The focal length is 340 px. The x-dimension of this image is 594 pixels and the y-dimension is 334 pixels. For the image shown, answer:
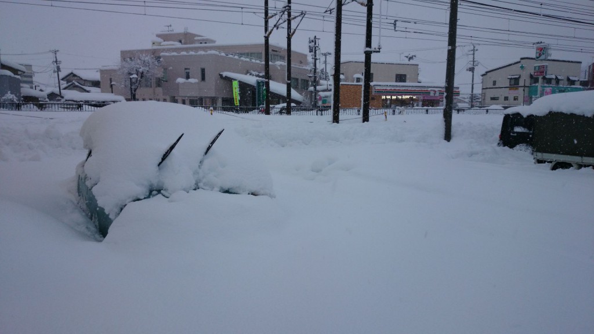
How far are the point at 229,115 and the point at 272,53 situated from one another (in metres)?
37.4

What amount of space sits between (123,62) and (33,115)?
3318 centimetres

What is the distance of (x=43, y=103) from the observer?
2361cm

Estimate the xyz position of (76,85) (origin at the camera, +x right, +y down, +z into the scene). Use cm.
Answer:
(-3613, -1338, 5653)

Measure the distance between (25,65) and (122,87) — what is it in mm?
50833

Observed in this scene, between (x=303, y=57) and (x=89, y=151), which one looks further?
(x=303, y=57)

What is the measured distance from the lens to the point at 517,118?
39.8 ft

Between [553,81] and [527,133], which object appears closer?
[527,133]

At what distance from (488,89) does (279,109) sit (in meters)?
39.7

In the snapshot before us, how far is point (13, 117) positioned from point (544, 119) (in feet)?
63.7

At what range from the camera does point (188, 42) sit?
58500mm

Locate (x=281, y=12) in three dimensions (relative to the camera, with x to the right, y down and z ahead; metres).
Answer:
(-0.91, -8.82, 19.66)

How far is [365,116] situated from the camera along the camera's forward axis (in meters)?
17.1

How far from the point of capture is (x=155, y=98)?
4522cm

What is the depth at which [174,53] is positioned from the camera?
42.5m

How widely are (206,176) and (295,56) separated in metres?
59.0

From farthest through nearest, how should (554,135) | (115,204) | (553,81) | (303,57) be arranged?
(303,57) > (553,81) > (554,135) > (115,204)

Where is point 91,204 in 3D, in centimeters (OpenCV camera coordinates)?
(-248, 46, 417)

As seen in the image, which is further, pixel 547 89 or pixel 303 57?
pixel 303 57

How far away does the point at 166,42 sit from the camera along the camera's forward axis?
2111 inches

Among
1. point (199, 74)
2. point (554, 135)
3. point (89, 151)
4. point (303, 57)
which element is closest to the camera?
point (89, 151)

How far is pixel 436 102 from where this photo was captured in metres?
47.9

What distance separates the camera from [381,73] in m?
53.7
